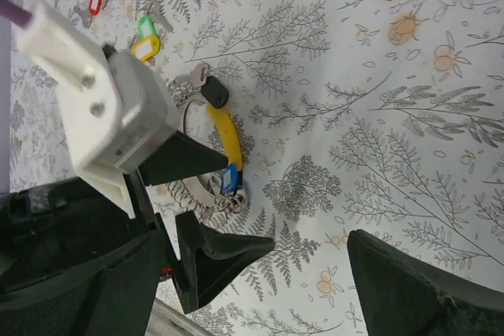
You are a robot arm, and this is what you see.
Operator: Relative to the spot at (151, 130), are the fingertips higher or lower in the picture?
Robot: lower
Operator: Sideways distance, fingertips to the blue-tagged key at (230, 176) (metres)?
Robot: left by 0.027 metres
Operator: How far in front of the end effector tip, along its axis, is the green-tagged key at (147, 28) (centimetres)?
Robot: 31.5 centimetres
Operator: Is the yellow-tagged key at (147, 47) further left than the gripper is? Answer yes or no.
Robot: yes
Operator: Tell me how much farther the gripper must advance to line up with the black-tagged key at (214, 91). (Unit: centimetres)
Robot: 20.9 centimetres
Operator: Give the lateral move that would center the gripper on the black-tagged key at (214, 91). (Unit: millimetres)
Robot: left by 43 millimetres
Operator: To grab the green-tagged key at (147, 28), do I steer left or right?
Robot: left
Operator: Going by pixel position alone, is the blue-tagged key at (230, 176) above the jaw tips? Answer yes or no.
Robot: yes
